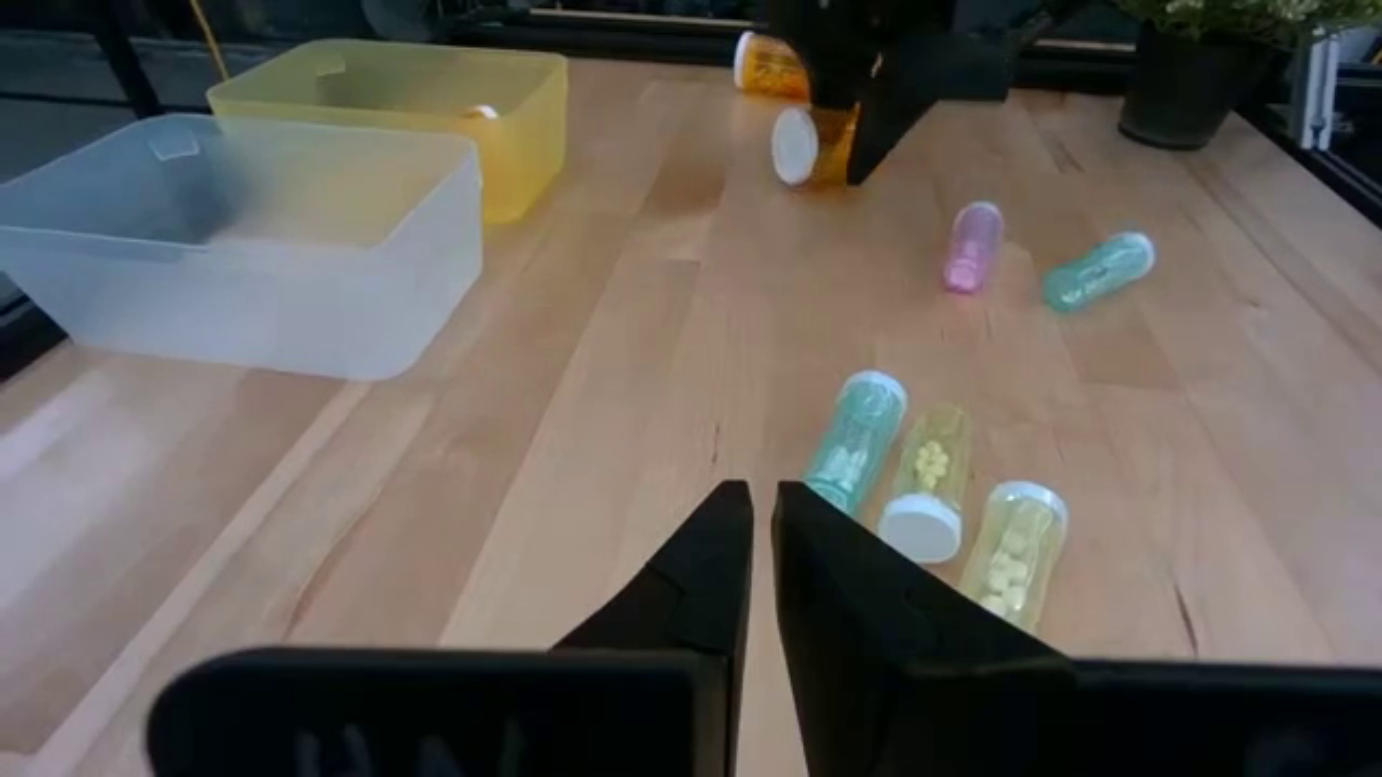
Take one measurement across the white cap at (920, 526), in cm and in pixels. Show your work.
Actual size: about 2.8 cm
Opposite edges: (889, 505), (957, 551)
Size in the image = sqrt((957 - 889)^2 + (551 - 505)^2) = 82 px
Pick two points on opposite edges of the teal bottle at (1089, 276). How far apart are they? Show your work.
Actual size: about 6.3 cm
Opposite edges: (1045, 299), (1152, 244)
Size in the image = sqrt((1152 - 1045)^2 + (299 - 244)^2) = 120 px
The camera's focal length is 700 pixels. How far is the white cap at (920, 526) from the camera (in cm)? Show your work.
Depth = focal length * actual size / size in the image = 700 * 2.8 / 82 = 23.9 cm
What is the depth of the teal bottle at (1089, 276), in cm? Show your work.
Depth = focal length * actual size / size in the image = 700 * 6.3 / 120 = 36.8 cm
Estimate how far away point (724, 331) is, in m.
0.358
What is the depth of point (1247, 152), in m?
0.570
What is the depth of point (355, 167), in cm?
38.3
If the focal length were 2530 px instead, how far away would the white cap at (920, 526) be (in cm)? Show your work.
Depth = focal length * actual size / size in the image = 2530 * 2.8 / 82 = 86.4 cm
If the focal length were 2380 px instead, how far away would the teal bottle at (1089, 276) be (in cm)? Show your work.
Depth = focal length * actual size / size in the image = 2380 * 6.3 / 120 = 125.0 cm
